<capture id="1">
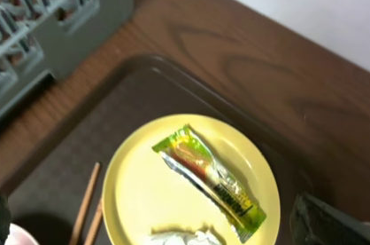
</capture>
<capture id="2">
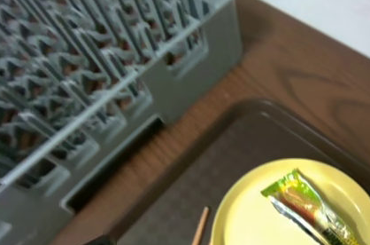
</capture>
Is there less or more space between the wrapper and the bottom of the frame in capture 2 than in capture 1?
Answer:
Less
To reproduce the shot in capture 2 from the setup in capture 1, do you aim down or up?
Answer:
Up
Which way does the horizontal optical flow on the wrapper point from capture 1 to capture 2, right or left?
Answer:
Right
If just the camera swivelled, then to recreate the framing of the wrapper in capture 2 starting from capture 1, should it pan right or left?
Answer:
Left
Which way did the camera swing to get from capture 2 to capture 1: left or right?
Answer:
Right
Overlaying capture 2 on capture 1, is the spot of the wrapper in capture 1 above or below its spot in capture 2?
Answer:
Above
